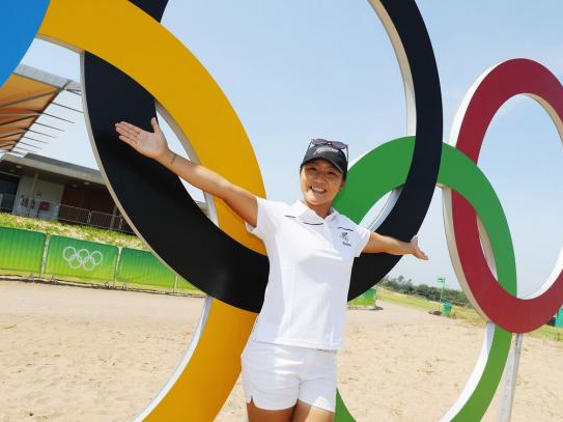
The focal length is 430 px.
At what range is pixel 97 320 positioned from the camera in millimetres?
8357

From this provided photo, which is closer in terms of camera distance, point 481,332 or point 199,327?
point 199,327

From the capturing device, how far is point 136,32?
6.52 feet

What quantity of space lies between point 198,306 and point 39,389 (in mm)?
8255

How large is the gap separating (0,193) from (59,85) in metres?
20.0

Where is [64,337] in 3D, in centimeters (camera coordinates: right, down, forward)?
(-339, 198, 683)

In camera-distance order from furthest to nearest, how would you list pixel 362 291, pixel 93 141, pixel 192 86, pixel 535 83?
pixel 535 83, pixel 362 291, pixel 192 86, pixel 93 141

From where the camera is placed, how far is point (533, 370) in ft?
32.2

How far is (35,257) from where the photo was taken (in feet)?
38.1

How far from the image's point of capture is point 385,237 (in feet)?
8.28

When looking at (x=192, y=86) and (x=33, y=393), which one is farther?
(x=33, y=393)

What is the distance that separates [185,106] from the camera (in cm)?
216

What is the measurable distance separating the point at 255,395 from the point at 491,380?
329 cm

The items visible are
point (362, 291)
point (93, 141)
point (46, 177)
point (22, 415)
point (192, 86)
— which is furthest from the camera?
point (46, 177)

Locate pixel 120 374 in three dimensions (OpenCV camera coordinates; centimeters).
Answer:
(-204, 208, 553)

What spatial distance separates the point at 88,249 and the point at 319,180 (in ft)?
39.1

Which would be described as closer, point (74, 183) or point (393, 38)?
point (393, 38)

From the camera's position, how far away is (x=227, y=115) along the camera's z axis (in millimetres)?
2326

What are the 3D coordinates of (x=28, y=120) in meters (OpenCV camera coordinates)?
(-7.71, -2.75, 13.31)

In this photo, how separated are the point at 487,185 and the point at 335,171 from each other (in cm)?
279

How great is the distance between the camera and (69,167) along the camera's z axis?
2271cm

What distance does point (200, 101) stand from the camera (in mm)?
2215

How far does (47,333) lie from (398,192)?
6250mm
